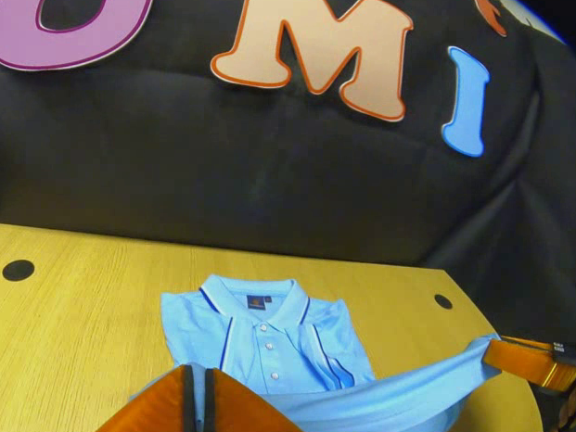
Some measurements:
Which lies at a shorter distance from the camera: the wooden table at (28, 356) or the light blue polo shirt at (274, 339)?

The wooden table

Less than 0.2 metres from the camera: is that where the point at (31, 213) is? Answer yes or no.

No

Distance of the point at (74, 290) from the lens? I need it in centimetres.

30.9 centimetres

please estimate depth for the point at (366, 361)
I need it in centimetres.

34.0 centimetres

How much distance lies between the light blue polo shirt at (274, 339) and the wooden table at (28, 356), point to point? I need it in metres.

0.300 metres

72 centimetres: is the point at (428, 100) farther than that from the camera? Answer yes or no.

No

